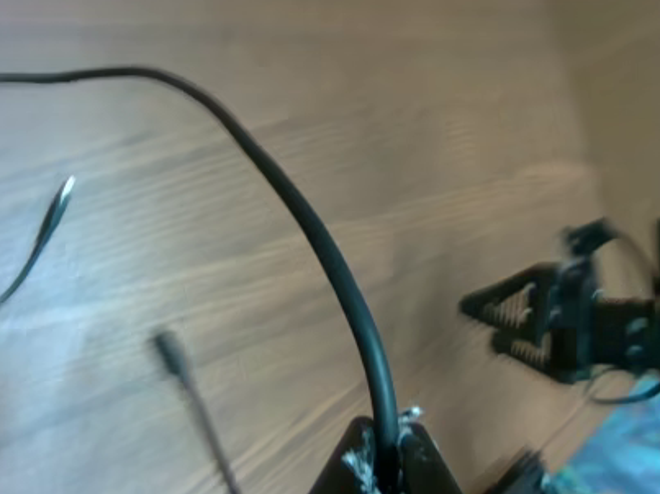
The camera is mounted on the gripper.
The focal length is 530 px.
Which sits in front relative to the camera, the spot at pixel (28, 164) or the spot at pixel (164, 49)?

spot at pixel (28, 164)

Need depth of the spot at pixel (184, 13) from the camera. I need it in centimeters. Leave out the unit.

51.6

Checking: how far is the spot at pixel (107, 53) from my camera right now in centimeters? Leave out the unit.

47.0

Tell which is farther away: the spot at pixel (475, 44) or the spot at pixel (325, 391).

spot at pixel (475, 44)

How much distance separates the camera from the spot at pixel (4, 136) in centimeters? Leave out the unit.

41.6

